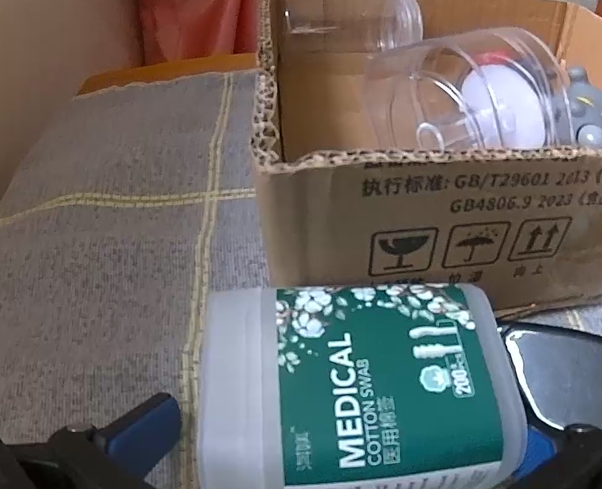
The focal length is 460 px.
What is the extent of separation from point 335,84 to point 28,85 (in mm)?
284

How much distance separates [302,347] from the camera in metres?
0.116

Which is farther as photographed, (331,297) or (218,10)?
(218,10)

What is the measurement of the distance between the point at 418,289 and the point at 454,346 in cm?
2.1

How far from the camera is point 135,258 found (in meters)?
0.197

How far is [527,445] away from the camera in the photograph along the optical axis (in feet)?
0.316

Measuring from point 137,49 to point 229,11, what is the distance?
170mm

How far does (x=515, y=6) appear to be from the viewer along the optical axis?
303mm

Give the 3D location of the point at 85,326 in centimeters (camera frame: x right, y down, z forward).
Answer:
(-8.8, 3.2, 17.1)

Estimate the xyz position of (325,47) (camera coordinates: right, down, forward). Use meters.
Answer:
(0.016, -0.141, 0.309)

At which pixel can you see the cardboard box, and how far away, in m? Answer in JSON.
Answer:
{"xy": [523, 220], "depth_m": 0.129}

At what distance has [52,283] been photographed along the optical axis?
18.7 cm

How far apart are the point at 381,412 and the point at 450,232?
0.186 feet

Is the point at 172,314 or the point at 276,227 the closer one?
the point at 276,227

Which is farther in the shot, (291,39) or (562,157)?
(291,39)

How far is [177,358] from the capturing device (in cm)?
16.1

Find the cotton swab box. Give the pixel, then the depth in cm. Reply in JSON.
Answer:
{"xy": [362, 400], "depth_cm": 10.6}

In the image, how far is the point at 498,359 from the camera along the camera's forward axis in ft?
0.359

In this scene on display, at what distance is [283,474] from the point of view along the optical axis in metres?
0.099
